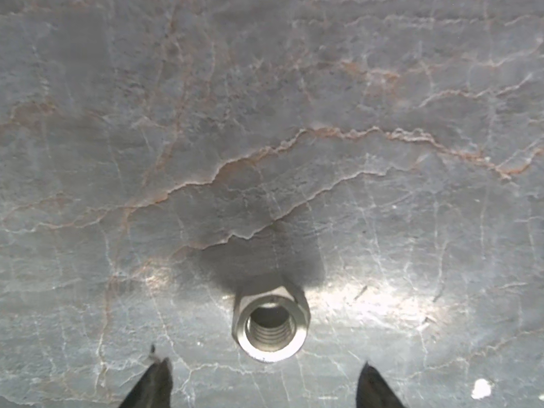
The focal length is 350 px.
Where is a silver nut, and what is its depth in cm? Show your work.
Position in the image: (270, 323)
Opposite edges: (232, 335), (309, 315)
Size in the image = sqrt((309 - 232)**2 + (335 - 315)**2) = 80 px
True size ~ 2.6 cm
Distance = focal length * true size / size in the image = 350 * 2.6 / 80 = 11.4 cm
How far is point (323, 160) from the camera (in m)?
0.108
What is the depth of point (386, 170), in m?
0.110
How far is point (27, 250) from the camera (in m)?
0.112
